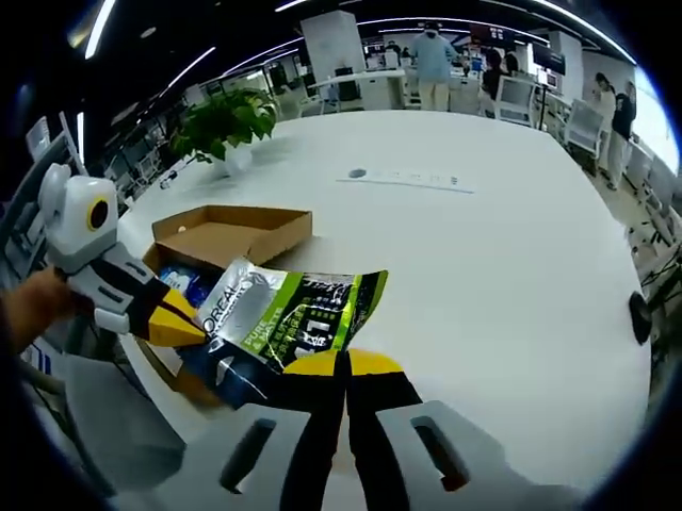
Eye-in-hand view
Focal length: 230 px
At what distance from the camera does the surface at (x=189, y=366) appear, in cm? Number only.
13.0
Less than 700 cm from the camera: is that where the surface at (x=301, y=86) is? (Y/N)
Y.
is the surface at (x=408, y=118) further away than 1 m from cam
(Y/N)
N.
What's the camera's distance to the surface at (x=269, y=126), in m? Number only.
0.593
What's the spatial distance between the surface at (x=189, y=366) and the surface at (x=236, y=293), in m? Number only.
0.077
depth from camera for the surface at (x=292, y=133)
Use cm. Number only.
83.2
